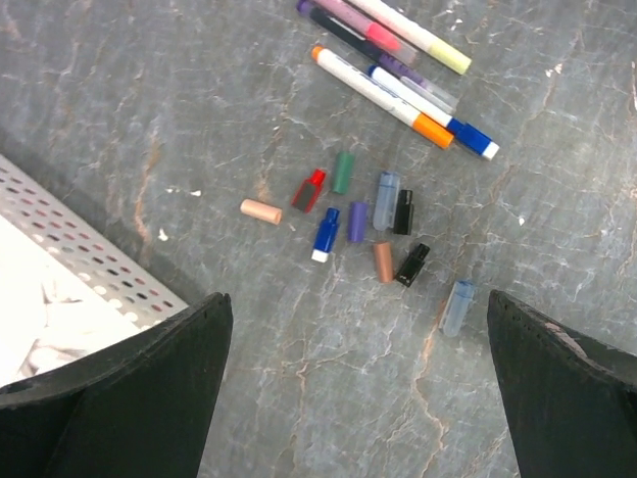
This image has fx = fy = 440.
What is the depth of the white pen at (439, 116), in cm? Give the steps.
Actual size ≈ 11.0 cm
Edge pixels: (368, 69), (495, 153)
Apparent size = sqrt((495 - 368)^2 + (153 - 69)^2) = 152 px
Distance from the camera = focal length * actual size / apparent size = 440 * 11.0 / 152 = 31.8 cm
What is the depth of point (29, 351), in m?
0.297
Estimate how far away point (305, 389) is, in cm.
36.4
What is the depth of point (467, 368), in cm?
34.2
